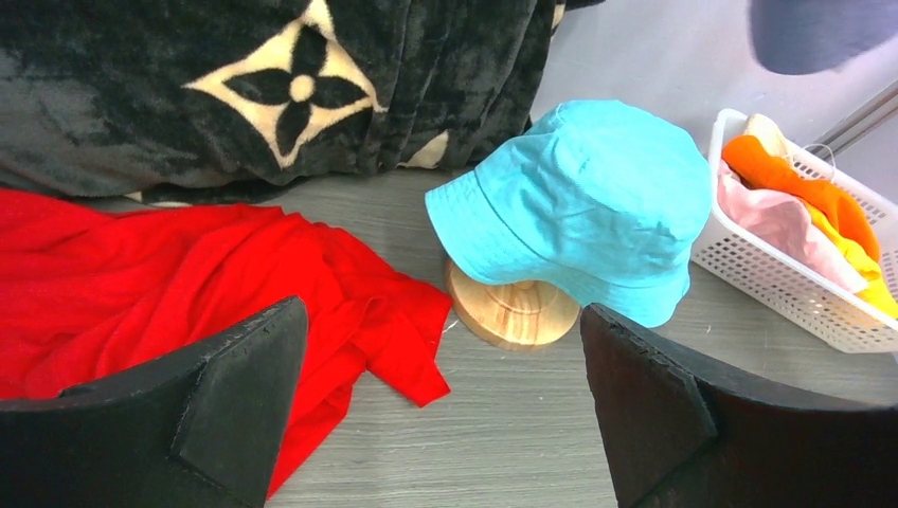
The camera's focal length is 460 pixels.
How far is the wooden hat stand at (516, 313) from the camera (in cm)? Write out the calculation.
Real size ≈ 12.8 cm
Edges: (453, 298), (571, 326)
Apparent size = √((571 − 453)² + (326 − 298)²) = 121 px
Distance from the camera = focal length × real size / apparent size = 460 × 12.8 / 121 = 48.7 cm
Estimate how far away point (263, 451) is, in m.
0.11
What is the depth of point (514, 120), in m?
0.52
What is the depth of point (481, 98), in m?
0.45
